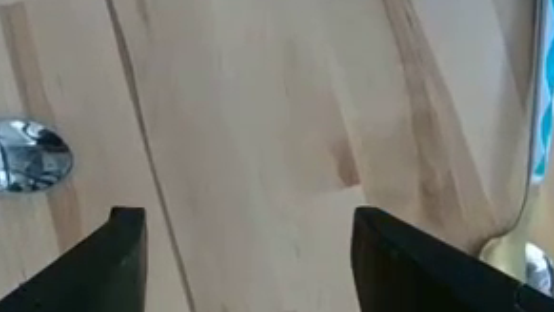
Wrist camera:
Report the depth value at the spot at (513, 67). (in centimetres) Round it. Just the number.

30

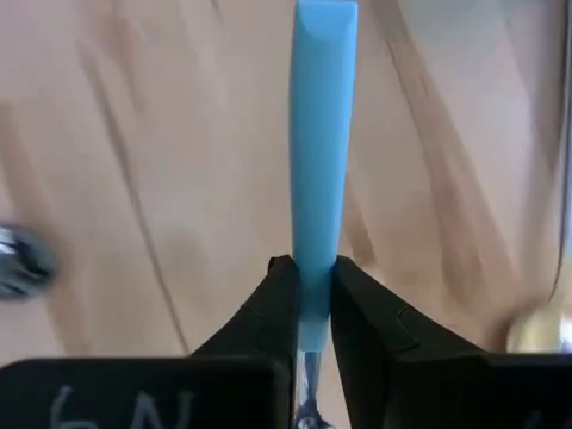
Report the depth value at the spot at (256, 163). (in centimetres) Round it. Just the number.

16

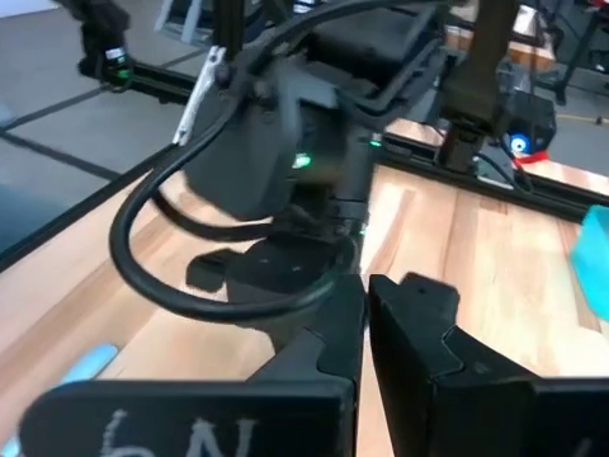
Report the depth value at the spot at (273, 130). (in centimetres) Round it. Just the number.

18

